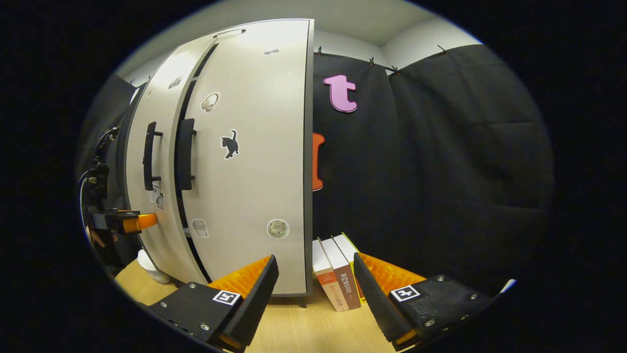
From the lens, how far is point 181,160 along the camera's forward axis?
0.209 m

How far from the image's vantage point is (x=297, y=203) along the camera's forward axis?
298 millimetres

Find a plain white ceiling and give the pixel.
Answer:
[351,19]

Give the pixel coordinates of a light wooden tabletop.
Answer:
(301, 333)

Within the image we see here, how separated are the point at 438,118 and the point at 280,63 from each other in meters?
0.844

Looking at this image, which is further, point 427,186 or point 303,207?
point 427,186

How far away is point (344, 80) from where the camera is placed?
2.604 ft

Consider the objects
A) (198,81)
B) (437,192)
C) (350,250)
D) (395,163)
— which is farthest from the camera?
(395,163)

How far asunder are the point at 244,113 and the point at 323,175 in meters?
0.559

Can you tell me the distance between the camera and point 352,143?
80.4 cm

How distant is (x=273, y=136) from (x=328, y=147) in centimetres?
52.9

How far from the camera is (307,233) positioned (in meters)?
0.309

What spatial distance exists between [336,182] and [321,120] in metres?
0.367

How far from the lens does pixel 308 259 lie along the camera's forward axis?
31.4 cm

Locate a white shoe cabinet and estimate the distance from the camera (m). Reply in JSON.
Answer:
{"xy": [250, 161], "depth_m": 0.274}

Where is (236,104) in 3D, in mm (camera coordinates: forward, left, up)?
(260, 151, 160)

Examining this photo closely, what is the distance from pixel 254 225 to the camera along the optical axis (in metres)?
0.284

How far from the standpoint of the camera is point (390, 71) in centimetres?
88.4

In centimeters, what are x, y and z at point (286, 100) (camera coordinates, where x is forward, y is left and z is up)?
(28.0, 5.3, 16.8)
